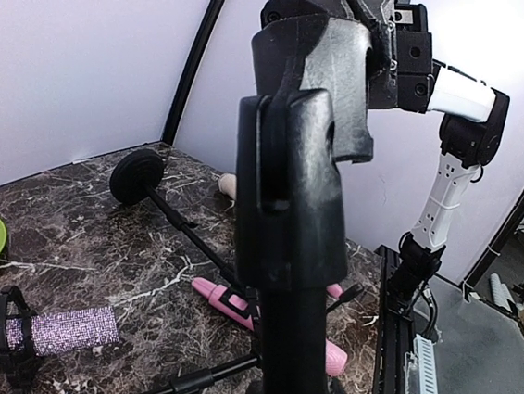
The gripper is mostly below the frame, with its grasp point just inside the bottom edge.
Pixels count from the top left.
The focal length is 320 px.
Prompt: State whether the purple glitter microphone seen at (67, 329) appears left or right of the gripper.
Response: Left.

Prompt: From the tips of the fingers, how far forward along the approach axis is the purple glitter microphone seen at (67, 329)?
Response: About 0.103 m.

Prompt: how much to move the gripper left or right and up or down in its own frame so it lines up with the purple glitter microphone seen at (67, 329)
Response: Left by 0.199 m; down by 0.089 m.

